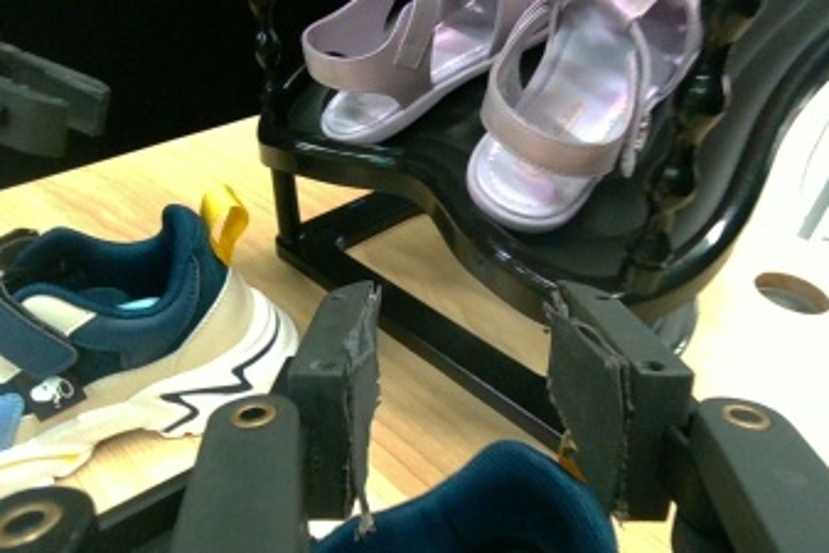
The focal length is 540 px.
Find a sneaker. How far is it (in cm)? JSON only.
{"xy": [104, 337], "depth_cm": 22.4}
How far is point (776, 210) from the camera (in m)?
1.721
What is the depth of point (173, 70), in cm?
66.5
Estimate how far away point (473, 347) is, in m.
0.313
